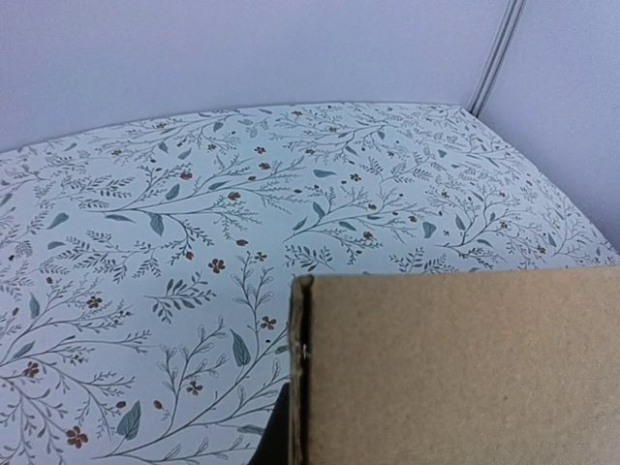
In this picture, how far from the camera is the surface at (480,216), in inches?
17.7
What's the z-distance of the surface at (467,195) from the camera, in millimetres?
483
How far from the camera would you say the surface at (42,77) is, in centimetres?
35.3
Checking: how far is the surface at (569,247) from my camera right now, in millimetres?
444
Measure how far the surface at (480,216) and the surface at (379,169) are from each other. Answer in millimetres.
171
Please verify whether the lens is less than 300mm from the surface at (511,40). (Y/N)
N
